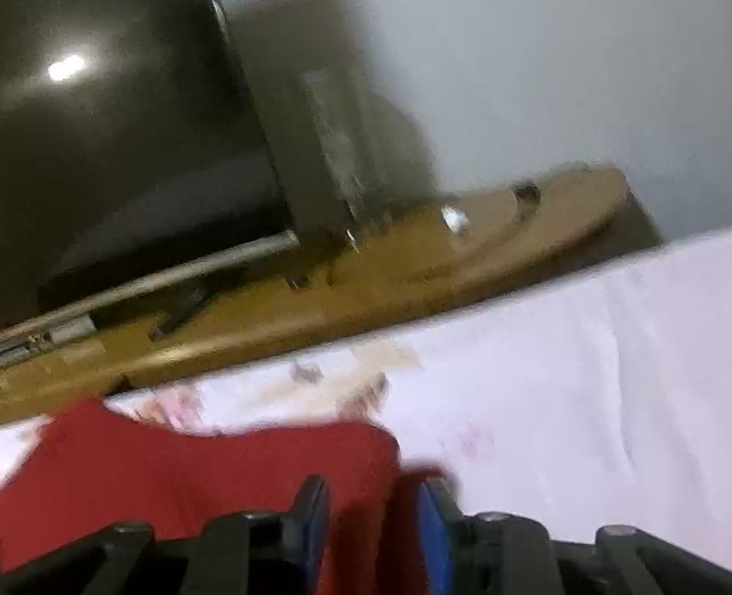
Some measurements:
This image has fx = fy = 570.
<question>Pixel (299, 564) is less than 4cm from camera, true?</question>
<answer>Nope</answer>
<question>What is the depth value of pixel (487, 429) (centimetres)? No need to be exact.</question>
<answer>25cm</answer>
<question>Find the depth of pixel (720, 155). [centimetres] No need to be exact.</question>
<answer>95cm</answer>
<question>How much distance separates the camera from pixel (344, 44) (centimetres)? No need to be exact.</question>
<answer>95cm</answer>
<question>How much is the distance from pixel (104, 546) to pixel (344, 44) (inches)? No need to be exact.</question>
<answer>39in</answer>
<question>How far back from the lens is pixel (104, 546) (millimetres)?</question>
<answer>78mm</answer>
